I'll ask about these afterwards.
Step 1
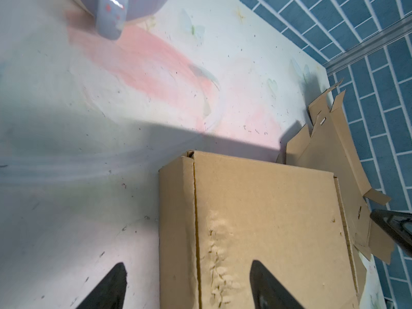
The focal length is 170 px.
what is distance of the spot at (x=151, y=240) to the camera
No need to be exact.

0.15 metres

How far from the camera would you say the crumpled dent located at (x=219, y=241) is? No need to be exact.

0.13 metres

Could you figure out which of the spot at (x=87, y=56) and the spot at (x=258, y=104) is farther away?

The spot at (x=258, y=104)

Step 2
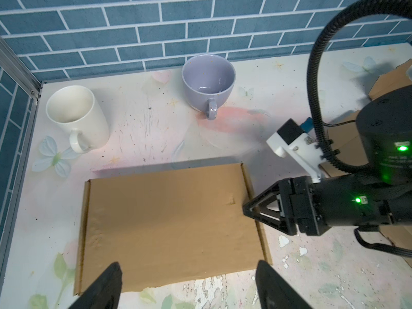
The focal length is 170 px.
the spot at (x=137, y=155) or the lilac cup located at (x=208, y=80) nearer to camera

The spot at (x=137, y=155)

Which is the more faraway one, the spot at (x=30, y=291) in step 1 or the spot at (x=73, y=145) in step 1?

The spot at (x=73, y=145) in step 1

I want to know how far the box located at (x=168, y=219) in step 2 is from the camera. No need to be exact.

0.27 metres

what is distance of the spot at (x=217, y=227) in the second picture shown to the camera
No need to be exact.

0.28 metres

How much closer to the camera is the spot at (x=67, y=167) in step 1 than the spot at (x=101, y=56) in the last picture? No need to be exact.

0.34 metres

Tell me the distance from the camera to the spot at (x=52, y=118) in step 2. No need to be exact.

0.27 metres

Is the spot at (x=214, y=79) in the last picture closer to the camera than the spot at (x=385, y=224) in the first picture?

No

